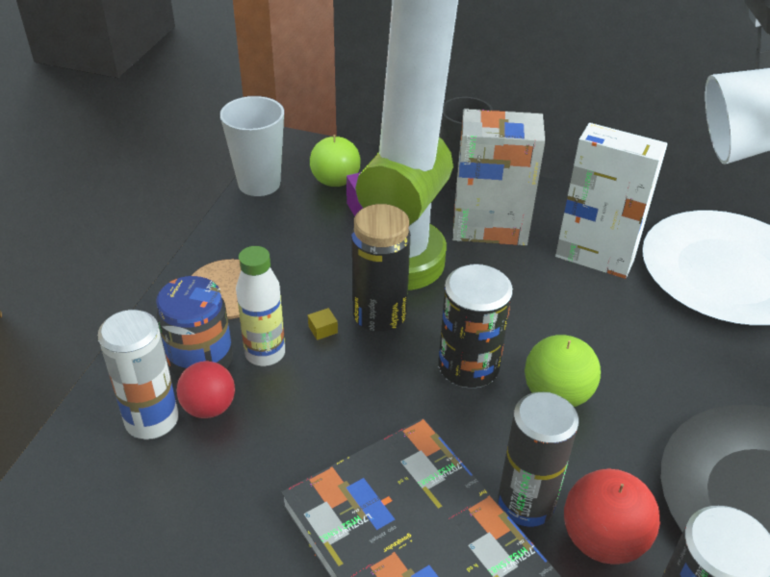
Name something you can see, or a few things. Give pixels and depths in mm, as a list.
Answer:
- box (608,198): 972 mm

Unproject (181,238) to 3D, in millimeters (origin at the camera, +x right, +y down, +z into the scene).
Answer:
(-571, -142, 2400)

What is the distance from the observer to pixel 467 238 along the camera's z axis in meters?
1.074

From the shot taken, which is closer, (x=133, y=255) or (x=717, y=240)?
(x=717, y=240)

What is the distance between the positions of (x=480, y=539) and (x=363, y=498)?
11.1cm

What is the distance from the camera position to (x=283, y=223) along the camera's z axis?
3.602ft

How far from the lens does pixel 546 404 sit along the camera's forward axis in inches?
28.13

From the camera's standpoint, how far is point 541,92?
55.79 inches

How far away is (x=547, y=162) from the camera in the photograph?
150.0 cm

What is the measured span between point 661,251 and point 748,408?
252 millimetres

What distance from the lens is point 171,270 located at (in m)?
1.028

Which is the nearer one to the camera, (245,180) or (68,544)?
(68,544)

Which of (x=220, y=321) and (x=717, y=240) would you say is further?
(x=717, y=240)

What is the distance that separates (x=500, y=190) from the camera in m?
1.020

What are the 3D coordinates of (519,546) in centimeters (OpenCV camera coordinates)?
(11.6, 22.4, 74.1)

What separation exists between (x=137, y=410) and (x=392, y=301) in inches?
11.28

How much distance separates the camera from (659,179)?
4.772 feet

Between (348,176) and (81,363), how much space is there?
47.80 inches
